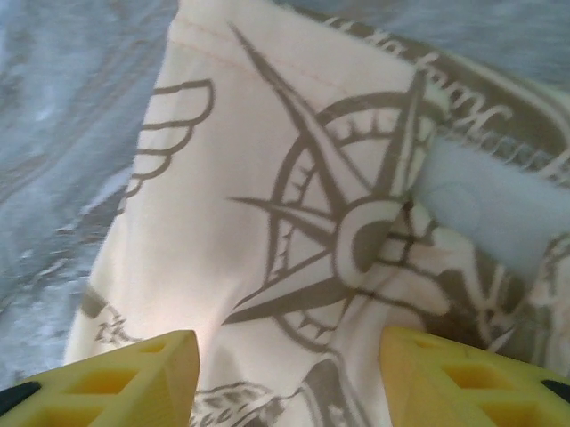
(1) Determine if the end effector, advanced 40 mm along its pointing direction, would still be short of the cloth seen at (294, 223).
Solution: no
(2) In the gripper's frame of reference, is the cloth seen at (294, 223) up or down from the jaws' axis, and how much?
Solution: up by 29 mm
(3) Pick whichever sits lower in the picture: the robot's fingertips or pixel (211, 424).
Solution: pixel (211, 424)
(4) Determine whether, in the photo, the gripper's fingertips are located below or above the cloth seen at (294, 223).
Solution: below
